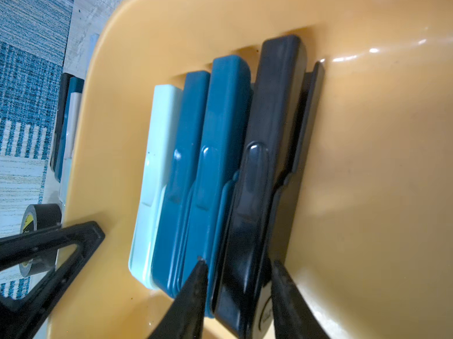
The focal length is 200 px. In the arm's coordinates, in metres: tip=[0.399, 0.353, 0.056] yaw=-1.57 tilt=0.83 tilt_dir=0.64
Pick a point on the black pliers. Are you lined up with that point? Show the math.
Black pliers: pixel (265, 142)
Where the gripper would land if lowered straight down: (240, 275)
Offset right in the picture ≈ 0.015 m
Offset up in the picture ≈ 0.060 m
Picture right, in the arm's axes = (cos(yaw), sin(yaw)) = (cos(-1.57), sin(-1.57)) = (0.001, -1.000)
Picture up, in the arm's axes = (-sin(yaw), cos(yaw)) = (1.000, 0.001)
Move = offset right × picture right + offset up × picture up = 0.015 × (0.001, -1.000) + 0.060 × (1.000, 0.001) = (0.060, -0.015) m
New position = tip + move = (0.399, 0.353) + (0.060, -0.015) = (0.459, 0.338) m
Distance to move = √(0.060² + (-0.015)²) = 0.062 m
Lined up (within 0.02 m)? 0.062 ≥ 0.02, so no
